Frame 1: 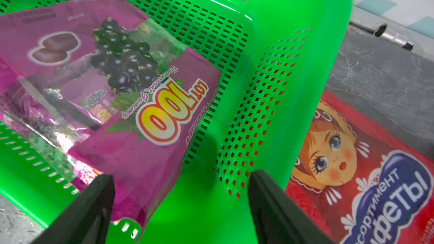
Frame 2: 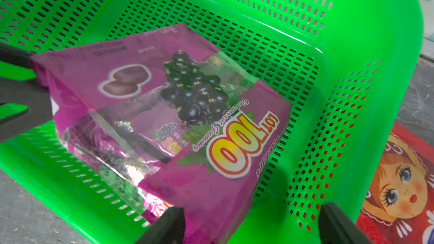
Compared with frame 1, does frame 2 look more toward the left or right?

left

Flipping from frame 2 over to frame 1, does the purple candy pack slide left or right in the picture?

left

